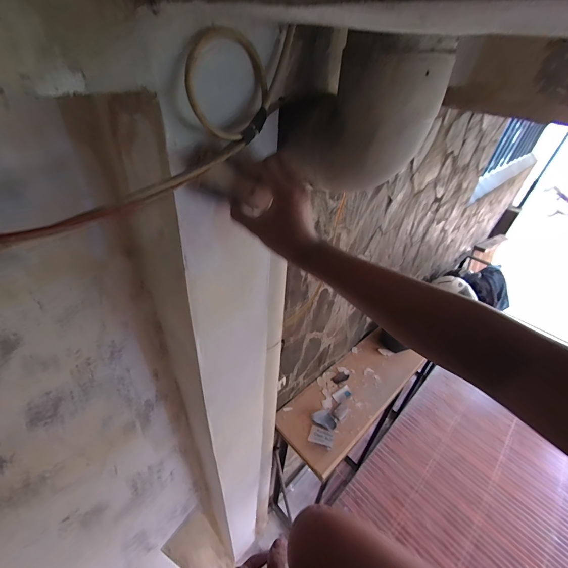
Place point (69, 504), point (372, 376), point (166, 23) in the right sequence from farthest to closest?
point (372, 376) > point (69, 504) > point (166, 23)

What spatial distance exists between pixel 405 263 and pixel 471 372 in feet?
4.142

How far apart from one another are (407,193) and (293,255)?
3.019 feet

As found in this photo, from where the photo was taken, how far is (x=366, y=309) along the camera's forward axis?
353 millimetres

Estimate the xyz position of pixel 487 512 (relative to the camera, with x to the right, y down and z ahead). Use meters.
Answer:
(1.415, 1.591, 2.037)

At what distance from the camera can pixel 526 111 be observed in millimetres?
698

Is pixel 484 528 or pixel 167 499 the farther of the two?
pixel 484 528

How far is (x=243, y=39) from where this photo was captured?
11.39 inches

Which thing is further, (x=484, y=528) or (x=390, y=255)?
(x=484, y=528)

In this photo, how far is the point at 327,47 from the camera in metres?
0.375

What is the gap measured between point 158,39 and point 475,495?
2.967 meters

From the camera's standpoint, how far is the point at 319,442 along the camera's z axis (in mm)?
1175

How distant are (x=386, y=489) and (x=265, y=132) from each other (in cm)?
257.2

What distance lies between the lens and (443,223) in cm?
165.0

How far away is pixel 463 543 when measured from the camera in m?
1.925

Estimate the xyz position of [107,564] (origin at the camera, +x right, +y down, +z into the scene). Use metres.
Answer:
(-0.561, 0.891, 0.930)

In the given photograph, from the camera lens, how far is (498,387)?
0.284 m

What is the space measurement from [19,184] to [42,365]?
0.287 meters

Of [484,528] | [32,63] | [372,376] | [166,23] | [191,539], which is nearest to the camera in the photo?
[32,63]

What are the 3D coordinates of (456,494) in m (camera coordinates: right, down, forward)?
(1.256, 1.536, 2.132)

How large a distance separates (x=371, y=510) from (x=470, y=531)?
65.2cm

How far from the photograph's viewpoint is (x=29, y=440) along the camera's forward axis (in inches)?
20.45

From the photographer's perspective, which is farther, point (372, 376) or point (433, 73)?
point (372, 376)
